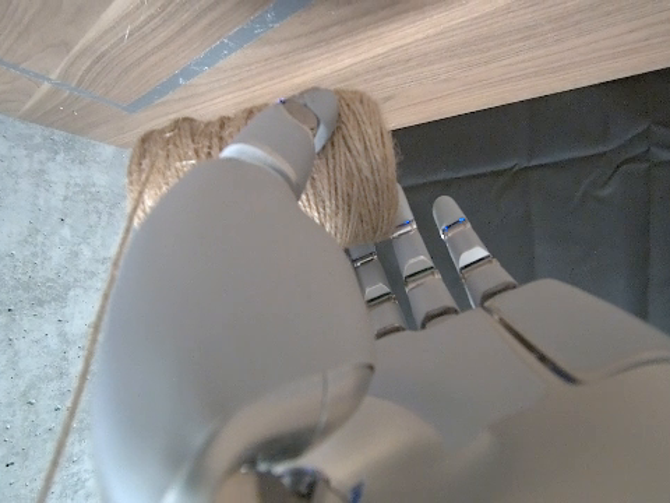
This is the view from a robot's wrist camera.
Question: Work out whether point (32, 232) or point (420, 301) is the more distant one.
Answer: Point (32, 232).

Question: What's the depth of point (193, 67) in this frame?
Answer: 14.8 inches.

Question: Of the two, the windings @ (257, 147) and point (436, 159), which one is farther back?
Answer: Point (436, 159).

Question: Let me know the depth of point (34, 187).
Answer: 23.4 inches.

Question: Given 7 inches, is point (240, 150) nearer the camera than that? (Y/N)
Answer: Y.

